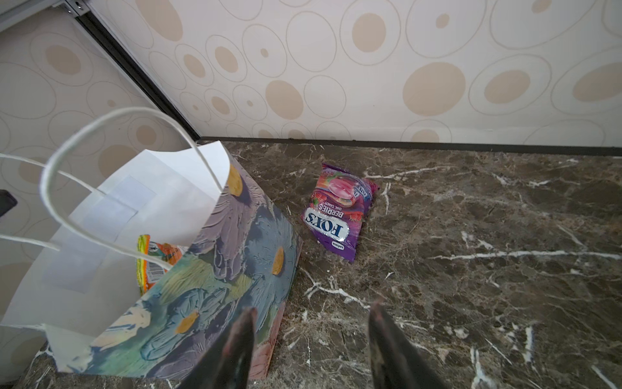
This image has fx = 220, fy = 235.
1. In the approach direction, what's the distance between the fingertips and the purple pouch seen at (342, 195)? A rough figure will do.
31 cm
2. Tell me if the purple pouch is further right than the fingers.
yes
